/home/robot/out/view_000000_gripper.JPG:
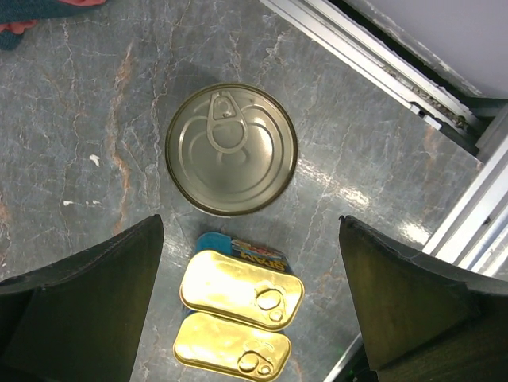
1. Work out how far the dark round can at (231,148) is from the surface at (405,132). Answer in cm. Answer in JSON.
{"answer_cm": 19.6}
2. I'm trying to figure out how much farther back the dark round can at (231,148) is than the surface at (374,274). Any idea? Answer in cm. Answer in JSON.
{"answer_cm": 6.5}
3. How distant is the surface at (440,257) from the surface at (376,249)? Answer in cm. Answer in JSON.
{"answer_cm": 27.4}
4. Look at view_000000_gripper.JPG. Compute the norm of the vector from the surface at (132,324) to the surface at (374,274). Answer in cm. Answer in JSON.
{"answer_cm": 8.9}
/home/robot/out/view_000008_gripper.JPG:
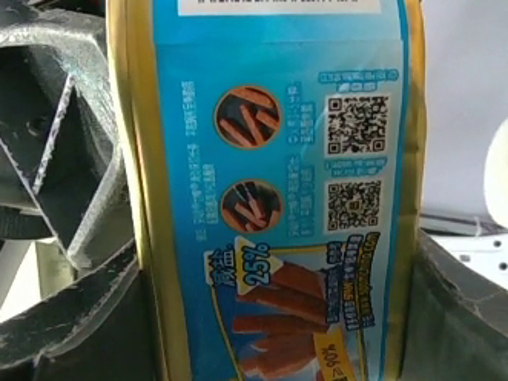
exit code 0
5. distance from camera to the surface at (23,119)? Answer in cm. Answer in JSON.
{"answer_cm": 16.2}
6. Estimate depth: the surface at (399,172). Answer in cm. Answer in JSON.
{"answer_cm": 10.1}
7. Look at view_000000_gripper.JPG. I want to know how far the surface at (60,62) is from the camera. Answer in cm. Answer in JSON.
{"answer_cm": 24.8}
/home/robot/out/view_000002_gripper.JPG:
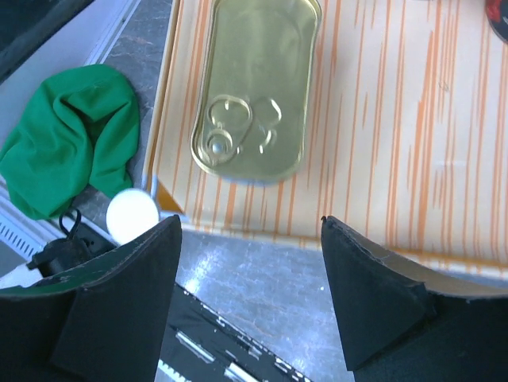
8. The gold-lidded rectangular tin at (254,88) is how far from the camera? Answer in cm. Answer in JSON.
{"answer_cm": 15.3}
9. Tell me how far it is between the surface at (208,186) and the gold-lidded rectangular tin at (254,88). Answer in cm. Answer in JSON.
{"answer_cm": 7.0}
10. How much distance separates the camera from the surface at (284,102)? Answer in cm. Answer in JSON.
{"answer_cm": 15.2}
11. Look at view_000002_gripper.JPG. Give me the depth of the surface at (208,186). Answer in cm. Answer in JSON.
{"answer_cm": 19.5}
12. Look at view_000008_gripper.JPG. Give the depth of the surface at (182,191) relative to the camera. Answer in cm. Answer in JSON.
{"answer_cm": 9.9}
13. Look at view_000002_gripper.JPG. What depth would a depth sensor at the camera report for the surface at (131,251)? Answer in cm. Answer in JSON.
{"answer_cm": 10.1}
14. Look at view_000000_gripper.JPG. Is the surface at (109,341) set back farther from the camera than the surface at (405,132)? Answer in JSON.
{"answer": false}
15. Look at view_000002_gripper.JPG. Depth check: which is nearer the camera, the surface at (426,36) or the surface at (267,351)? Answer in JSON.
{"answer": "surface at (426,36)"}
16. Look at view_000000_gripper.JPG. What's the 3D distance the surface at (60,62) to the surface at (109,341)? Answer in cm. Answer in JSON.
{"answer_cm": 24.1}
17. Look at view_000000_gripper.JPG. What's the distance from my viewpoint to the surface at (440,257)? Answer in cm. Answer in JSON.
{"answer_cm": 32.5}
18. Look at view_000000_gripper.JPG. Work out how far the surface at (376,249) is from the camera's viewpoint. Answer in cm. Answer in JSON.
{"answer_cm": 10.6}
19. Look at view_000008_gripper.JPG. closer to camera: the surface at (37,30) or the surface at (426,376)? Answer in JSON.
{"answer": "surface at (426,376)"}
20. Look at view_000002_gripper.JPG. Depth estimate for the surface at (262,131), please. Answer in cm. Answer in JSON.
{"answer_cm": 15.0}
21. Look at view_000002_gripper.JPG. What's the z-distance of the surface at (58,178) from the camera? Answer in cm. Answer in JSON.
{"answer_cm": 51.8}
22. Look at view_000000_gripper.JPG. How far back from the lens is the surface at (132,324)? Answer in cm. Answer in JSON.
{"answer_cm": 11.3}
